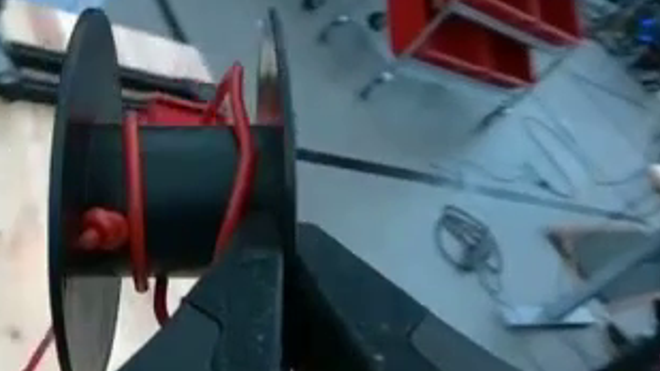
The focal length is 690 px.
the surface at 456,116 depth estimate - 3.99 m
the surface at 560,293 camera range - 3.26 m
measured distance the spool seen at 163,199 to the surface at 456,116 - 3.96 m
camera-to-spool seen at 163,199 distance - 0.12 m
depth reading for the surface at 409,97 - 3.75 m
